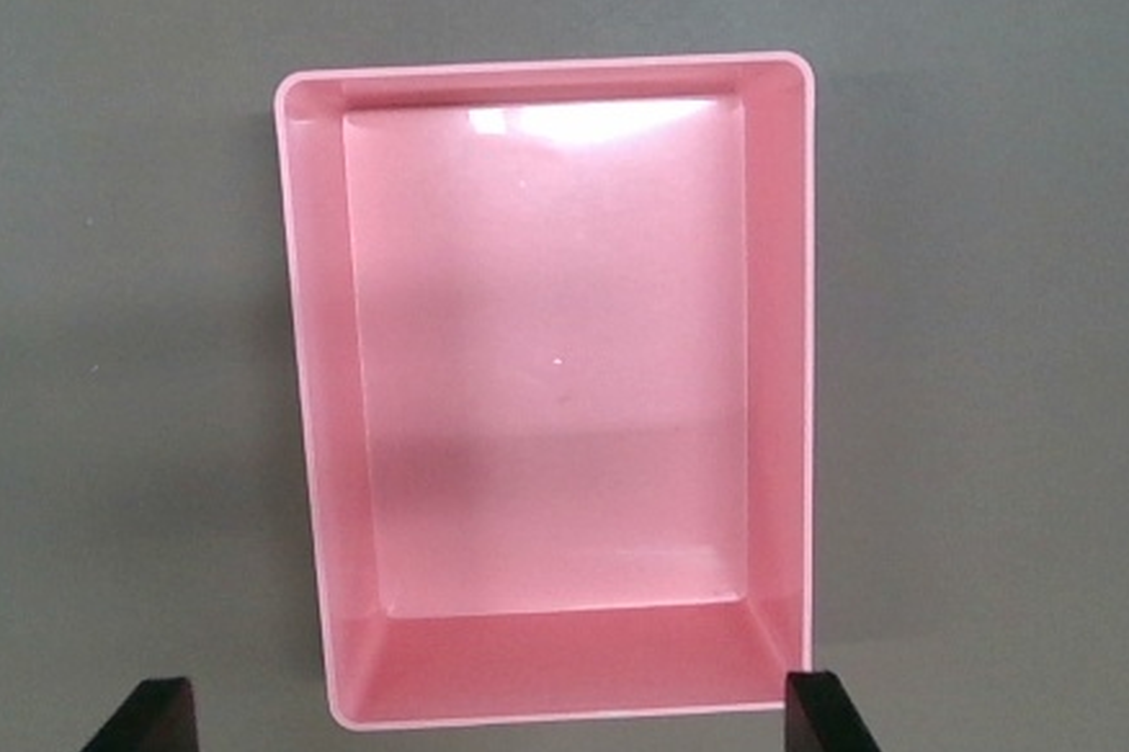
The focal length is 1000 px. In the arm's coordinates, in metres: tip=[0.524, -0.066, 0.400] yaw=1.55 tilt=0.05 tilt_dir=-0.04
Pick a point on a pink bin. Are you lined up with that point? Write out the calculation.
Pink bin: at (547, 258)
Going straight down, the gripper lands at: (531, 317)
Gap right in the picture ≈ 0.010 m
Gap up in the picture ≈ 0.033 m
Picture right, in the arm's axes = (cos(yaw), sin(yaw)) = (cos(1.55), sin(1.55)) = (0.021, 1.000)
Picture up, in the arm's axes = (-sin(yaw), cos(yaw)) = (-1.000, 0.021)
Move = gap right × picture right + gap up × picture up = 0.010 × (0.021, 1.000) + 0.033 × (-1.000, 0.021) = (-0.033, 0.011) m
Goal = tip + move = (0.524, -0.066) + (-0.033, 0.011) = (0.491, -0.055) m
Length of the move = √((-0.033)² + 0.011²) = 0.035 m
Lined up (within 0.02 m)? 0.035 ≥ 0.02, so no
